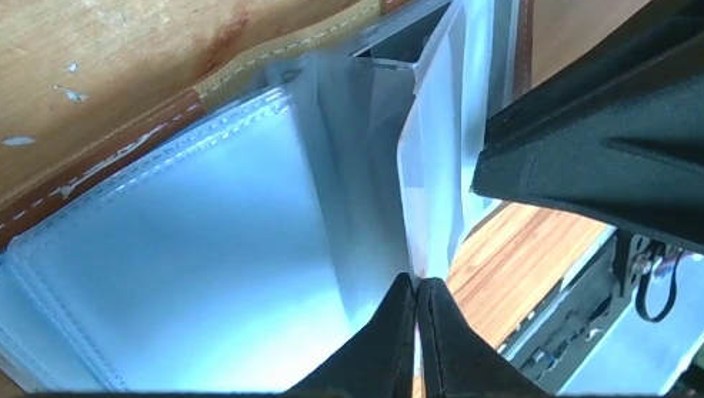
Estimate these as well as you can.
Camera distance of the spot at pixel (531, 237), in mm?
I'd say 254 mm.

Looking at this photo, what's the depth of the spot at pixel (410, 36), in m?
0.141 m or so.

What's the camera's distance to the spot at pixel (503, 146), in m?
It's roughly 0.158 m from the lens.

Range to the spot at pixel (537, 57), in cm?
Depth: 19.3 cm.

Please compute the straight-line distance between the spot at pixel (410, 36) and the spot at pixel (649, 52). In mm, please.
About 63 mm apart.

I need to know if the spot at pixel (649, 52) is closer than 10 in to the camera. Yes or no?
yes

